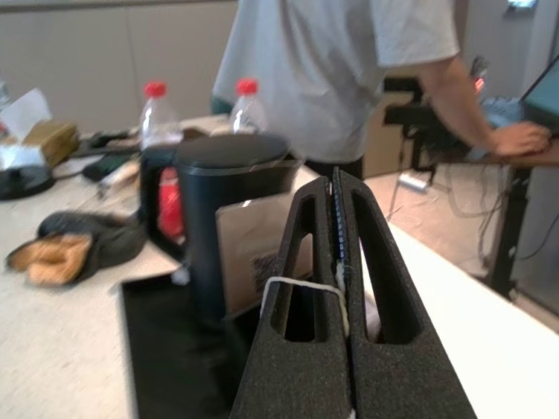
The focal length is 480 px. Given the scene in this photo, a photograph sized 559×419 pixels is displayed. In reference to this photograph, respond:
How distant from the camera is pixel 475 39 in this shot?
10.647ft

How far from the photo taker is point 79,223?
682mm

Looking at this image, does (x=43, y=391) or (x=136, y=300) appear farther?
(x=136, y=300)

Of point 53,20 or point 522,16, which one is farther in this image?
point 522,16

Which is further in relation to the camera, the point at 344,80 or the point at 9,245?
the point at 344,80

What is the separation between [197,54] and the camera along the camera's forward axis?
222.1 centimetres

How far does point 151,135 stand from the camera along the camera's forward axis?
76.5cm

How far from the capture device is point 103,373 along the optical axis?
19.05 inches

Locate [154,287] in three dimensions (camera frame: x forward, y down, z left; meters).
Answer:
(0.610, 0.099, 0.158)

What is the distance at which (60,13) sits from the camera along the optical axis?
192.3cm

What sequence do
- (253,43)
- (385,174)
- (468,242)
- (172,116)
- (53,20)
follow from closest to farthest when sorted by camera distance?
(172,116) → (253,43) → (53,20) → (468,242) → (385,174)

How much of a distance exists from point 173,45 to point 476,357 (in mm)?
2016

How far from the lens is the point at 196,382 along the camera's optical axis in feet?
1.522

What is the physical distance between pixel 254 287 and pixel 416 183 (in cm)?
249.5

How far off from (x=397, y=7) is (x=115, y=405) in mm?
823

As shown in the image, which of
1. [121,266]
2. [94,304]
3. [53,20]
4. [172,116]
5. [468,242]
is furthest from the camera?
[468,242]

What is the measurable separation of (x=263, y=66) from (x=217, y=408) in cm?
91.3

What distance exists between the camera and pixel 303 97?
1.115 meters

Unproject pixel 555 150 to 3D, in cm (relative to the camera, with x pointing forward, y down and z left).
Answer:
(110.8, -13.8, -65.1)

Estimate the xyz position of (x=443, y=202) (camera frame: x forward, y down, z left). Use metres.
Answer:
(2.593, -0.034, -0.893)

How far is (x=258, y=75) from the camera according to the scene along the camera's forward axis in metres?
1.208

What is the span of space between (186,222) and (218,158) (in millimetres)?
82

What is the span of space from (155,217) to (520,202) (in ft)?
3.683
